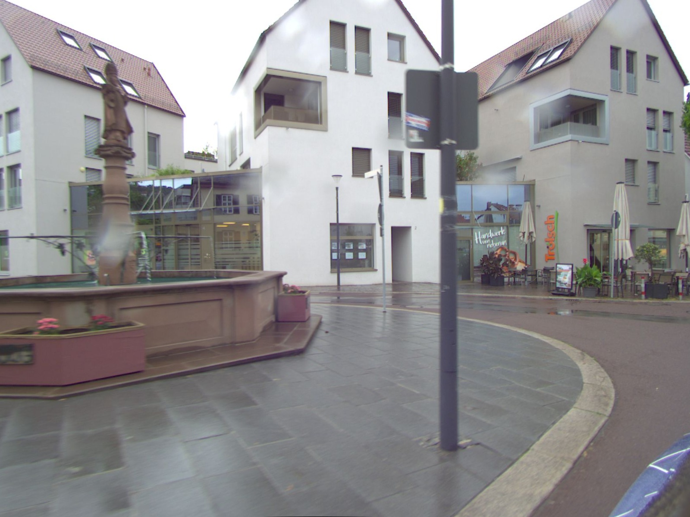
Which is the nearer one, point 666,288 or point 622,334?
point 622,334

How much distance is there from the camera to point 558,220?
23.2 m

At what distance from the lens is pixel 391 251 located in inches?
960

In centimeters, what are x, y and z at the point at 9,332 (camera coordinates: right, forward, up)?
(-367, 448, -78)

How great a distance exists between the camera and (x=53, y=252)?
72.1 ft

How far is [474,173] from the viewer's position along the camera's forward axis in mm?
24455

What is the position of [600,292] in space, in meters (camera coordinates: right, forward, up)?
(9.61, 16.82, -1.24)

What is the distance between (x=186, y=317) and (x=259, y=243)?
14845mm

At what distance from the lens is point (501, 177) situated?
88.4 feet

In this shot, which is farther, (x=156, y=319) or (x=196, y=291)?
(x=196, y=291)

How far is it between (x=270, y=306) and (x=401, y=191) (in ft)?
51.6

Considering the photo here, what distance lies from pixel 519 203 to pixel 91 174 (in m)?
24.4

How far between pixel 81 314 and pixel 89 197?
20811 mm

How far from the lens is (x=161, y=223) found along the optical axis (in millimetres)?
21380

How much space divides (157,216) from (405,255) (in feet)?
43.2

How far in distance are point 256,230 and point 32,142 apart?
1266 cm

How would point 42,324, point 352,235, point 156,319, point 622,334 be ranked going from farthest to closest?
point 352,235 → point 622,334 → point 156,319 → point 42,324

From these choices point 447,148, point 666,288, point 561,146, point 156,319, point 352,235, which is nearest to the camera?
point 447,148

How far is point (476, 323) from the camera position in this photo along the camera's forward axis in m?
9.09

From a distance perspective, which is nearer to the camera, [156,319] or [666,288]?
[156,319]

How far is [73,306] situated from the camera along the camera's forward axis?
4834 mm

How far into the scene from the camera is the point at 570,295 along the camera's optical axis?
52.3 ft

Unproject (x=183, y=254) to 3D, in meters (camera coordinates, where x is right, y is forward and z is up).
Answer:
(-8.61, 22.31, 0.21)
